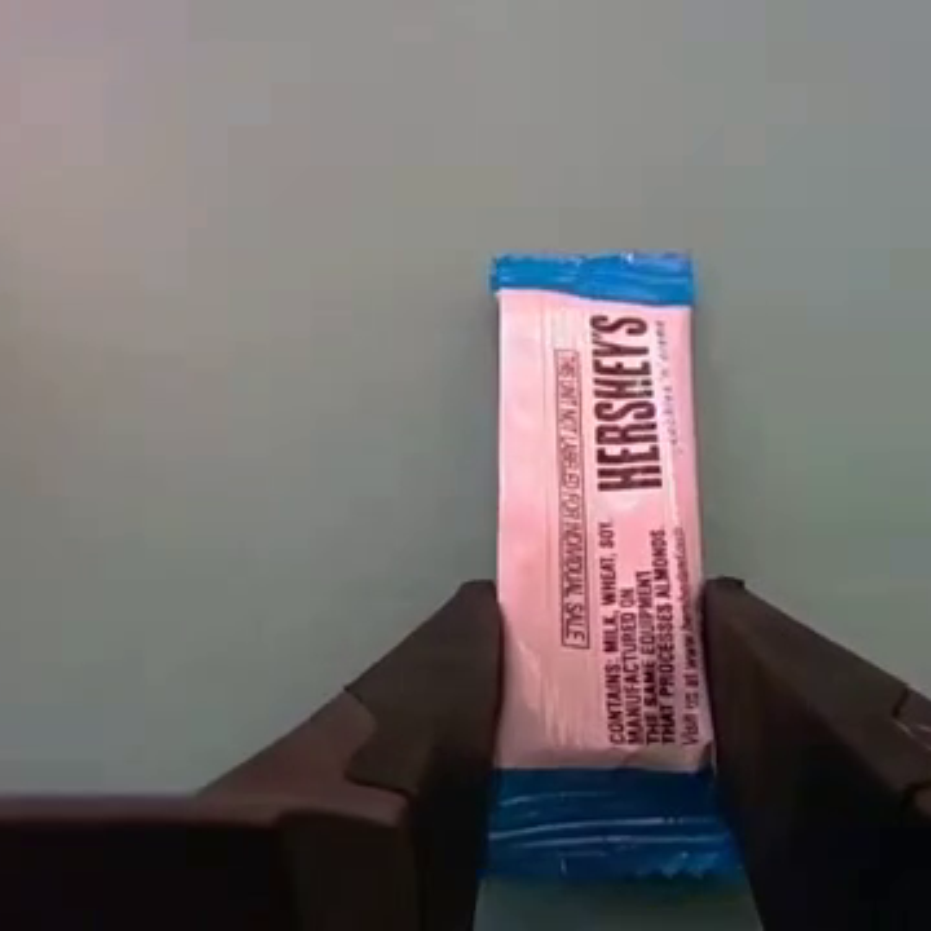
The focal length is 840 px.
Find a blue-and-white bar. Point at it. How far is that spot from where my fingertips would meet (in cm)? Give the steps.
Where the fingertips would meet: at (602, 621), depth ≈ 11.0 cm
Blue-and-white bar: at (593, 539), depth ≈ 10.4 cm
Ahead = object depth − fingertip depth = 10.4 − 11.0 = -0.6 cm
Right of the fingertips ≈ -0.2 cm
Down from the fingertips ≈ -1.1 cm
Total distance = √(ahead² + right² + down²) = √((-0.6)² + (-0.2)² + (-1.1)²) = 1.3 cm
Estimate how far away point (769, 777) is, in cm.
8.0
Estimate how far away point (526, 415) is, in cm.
11.1
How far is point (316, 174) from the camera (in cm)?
16.2
